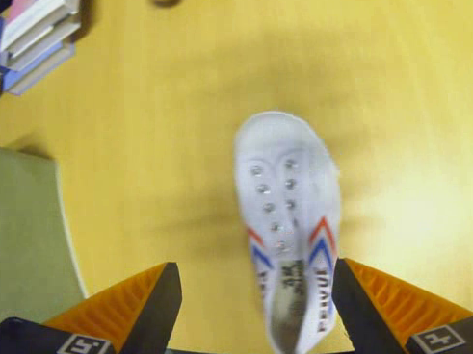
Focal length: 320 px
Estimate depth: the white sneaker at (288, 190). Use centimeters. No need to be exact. Estimated at 25 centimeters.
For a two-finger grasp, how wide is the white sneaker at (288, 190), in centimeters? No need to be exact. 7 centimeters wide.
